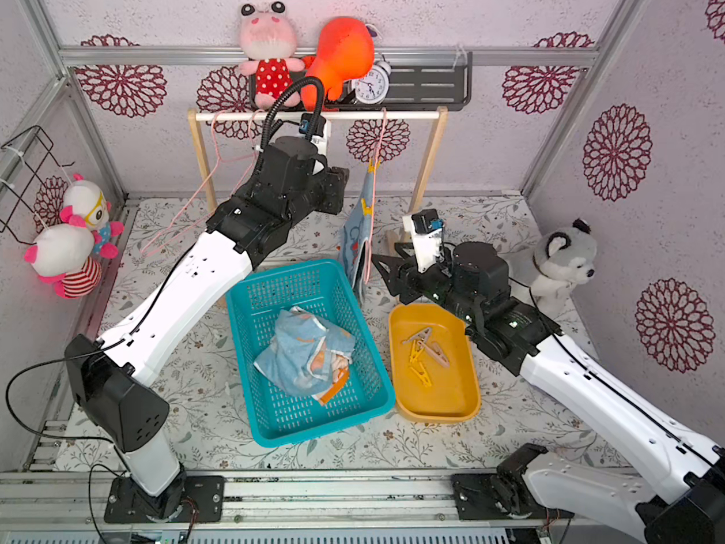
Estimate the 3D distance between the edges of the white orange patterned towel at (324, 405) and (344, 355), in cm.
10.6
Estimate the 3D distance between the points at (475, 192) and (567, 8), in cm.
50.9
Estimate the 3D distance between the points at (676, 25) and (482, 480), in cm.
89.4
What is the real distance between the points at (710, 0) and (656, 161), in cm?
27.7
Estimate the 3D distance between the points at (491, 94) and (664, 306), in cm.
57.9
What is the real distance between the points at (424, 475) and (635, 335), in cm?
52.4
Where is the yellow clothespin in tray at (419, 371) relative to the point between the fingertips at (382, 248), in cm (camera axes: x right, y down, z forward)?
10.4, 26.0, 14.5
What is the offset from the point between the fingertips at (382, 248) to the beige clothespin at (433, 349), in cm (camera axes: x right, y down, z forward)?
14.1, 22.1, 17.2
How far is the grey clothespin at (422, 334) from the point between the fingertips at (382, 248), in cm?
30.7
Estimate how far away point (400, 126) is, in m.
1.12
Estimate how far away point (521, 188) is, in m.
1.27
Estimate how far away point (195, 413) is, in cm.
85.4
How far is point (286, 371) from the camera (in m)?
0.85
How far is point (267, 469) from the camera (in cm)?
79.2
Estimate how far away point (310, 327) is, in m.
0.82
